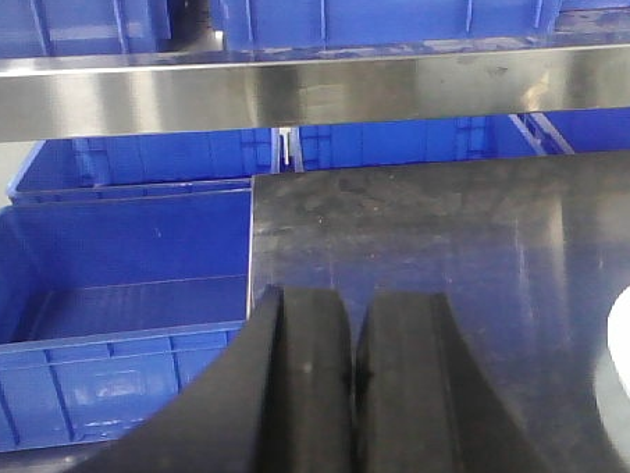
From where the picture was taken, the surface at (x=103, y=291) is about 1159 mm away.
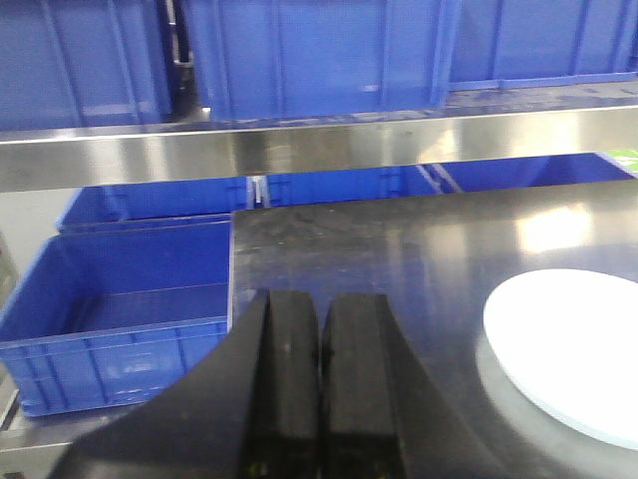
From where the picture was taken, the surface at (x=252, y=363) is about 83 mm away.
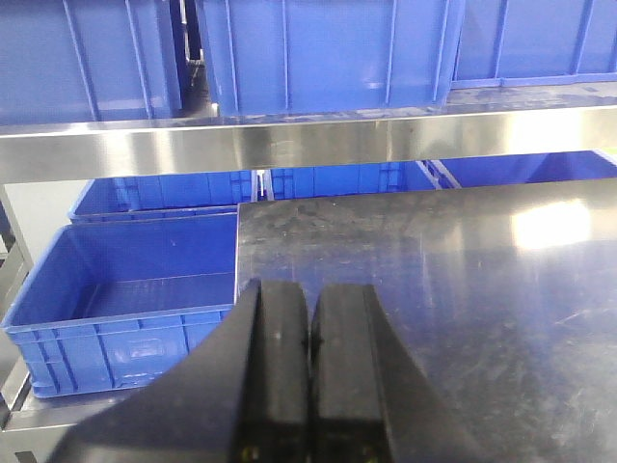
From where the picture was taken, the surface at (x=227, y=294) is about 1091 mm away.
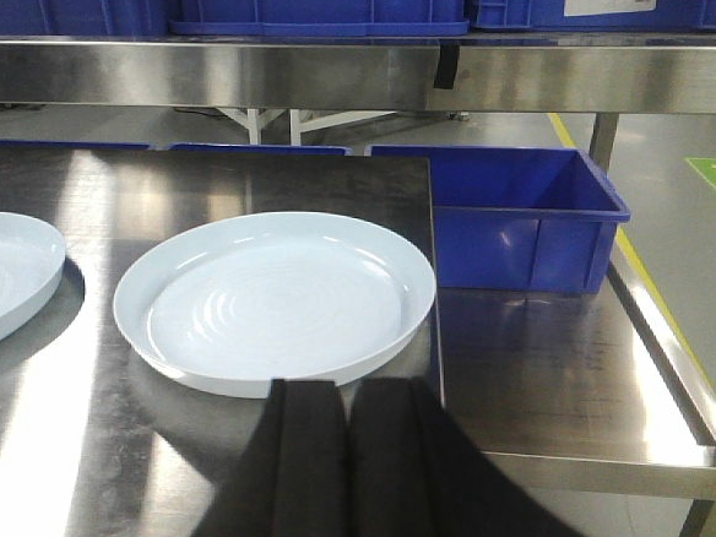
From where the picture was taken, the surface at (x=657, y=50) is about 524 mm away.
